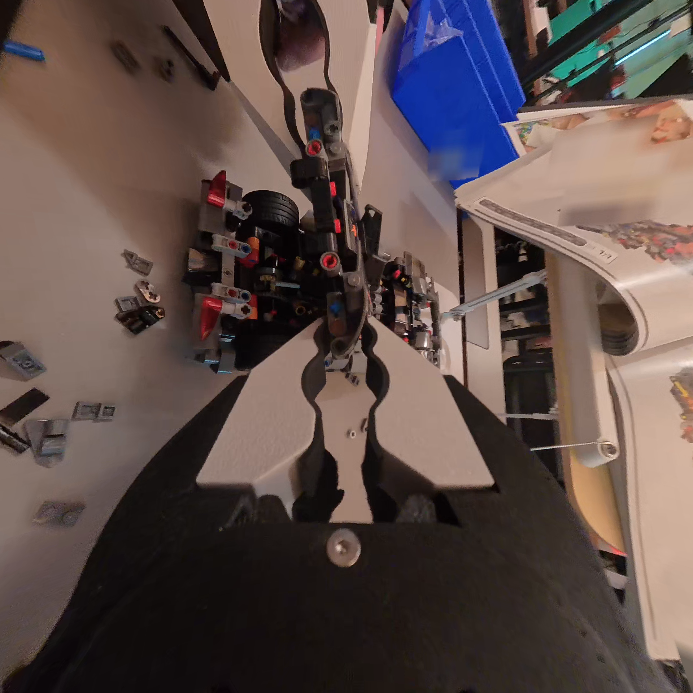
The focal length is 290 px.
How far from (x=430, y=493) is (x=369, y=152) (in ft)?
1.31

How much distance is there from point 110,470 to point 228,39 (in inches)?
8.48

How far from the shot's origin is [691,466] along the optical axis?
21.3 centimetres

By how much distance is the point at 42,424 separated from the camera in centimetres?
13.9

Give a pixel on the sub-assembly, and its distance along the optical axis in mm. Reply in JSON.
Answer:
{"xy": [326, 221], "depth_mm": 120}

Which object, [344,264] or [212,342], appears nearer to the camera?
[344,264]

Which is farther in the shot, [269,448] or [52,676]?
[269,448]

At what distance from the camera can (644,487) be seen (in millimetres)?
213

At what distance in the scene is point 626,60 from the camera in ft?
12.41

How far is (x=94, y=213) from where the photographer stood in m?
0.17

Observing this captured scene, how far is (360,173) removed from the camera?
155 millimetres

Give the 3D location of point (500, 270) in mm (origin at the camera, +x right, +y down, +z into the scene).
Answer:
(951, -468, 1800)

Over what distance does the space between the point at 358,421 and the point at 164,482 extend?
23.5 cm

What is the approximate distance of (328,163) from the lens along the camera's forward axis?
0.13m

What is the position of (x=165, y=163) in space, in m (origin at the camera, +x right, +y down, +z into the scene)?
(-0.121, -0.123, 0.195)

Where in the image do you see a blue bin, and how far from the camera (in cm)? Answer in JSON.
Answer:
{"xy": [450, 94], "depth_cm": 38.4}

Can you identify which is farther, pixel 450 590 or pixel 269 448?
pixel 269 448

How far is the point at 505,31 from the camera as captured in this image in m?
2.20

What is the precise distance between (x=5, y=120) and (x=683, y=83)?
2.20m
